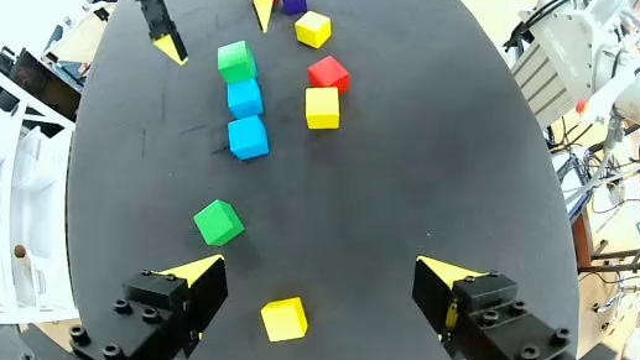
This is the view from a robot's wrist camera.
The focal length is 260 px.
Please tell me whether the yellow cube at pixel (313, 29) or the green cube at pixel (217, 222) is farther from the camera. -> The yellow cube, I'd say.
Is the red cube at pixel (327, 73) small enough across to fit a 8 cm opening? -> Yep
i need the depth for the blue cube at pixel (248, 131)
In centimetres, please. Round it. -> 23 cm, roughly.
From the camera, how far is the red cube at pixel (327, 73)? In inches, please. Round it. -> It's about 10 in away.
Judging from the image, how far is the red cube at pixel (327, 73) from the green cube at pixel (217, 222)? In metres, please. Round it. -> It's about 0.17 m.
